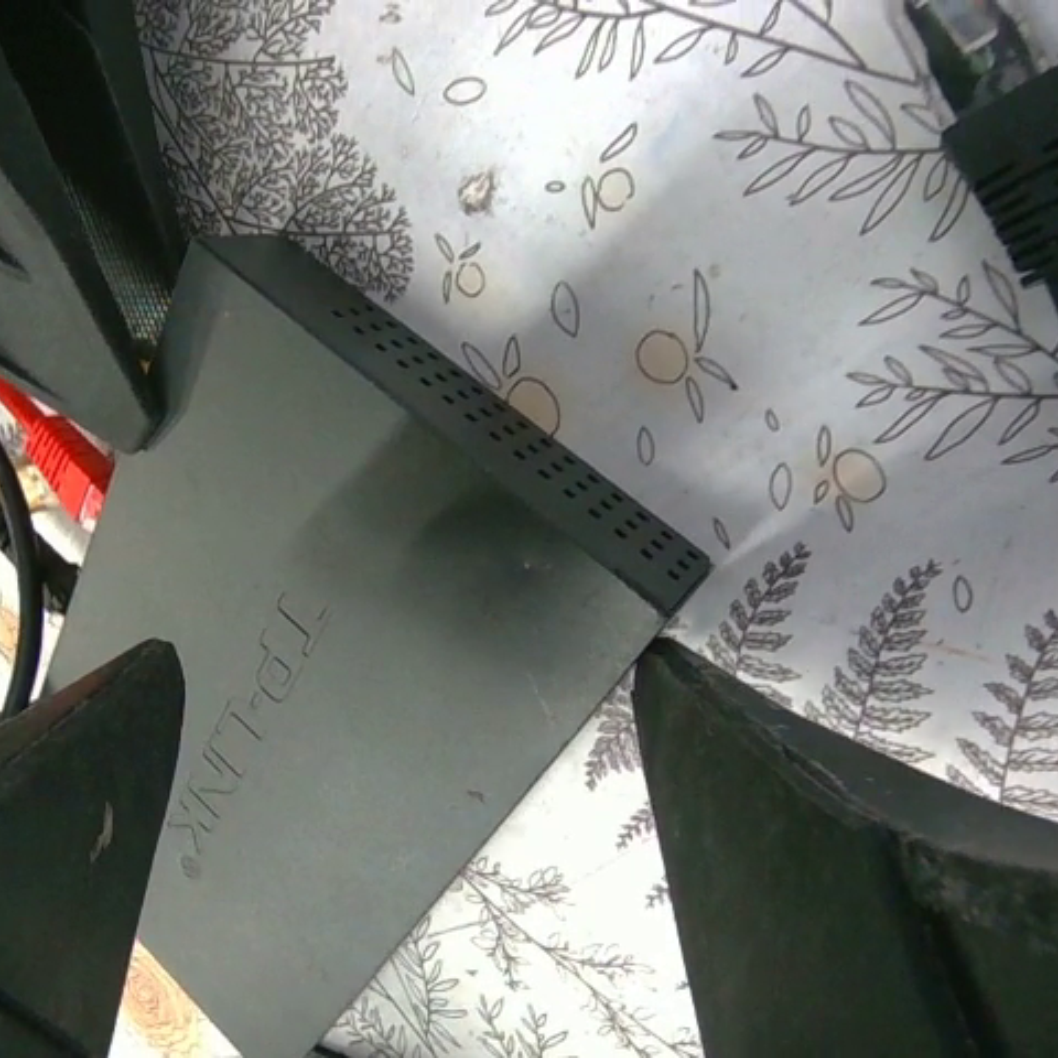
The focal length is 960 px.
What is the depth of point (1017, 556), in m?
0.131
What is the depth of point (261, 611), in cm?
17.4
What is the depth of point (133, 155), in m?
0.167
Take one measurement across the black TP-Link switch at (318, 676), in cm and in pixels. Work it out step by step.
Actual size ≈ 9.7 cm
Edge pixels: (107, 503), (497, 823)
Apparent size = √((497 - 107)² + (823 - 503)²) = 504 px
